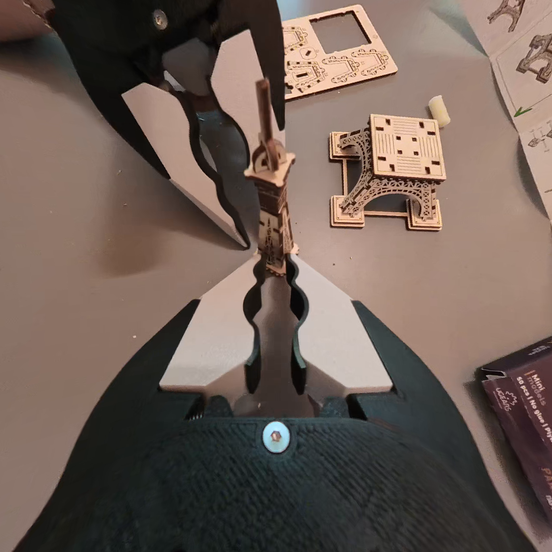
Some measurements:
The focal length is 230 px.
Is the point at (258, 388) less than 30 cm away from where the picture was taken?
Answer: yep
How far would I have to move to get from the point at (513, 228) to the point at (421, 221) in a straight line? Tell me briefly.
Answer: Just about 7.5 cm.
Which object, the point at (483, 107) or the point at (513, 228), has more distance to the camera? Tell me briefly.
Answer: Probably the point at (483, 107).
Which of these two is further from the camera: the point at (279, 229), the point at (213, 314)? Tell me briefly.
Answer: the point at (279, 229)
Is it more than 30 cm from the camera to the point at (421, 221)?
Answer: nope
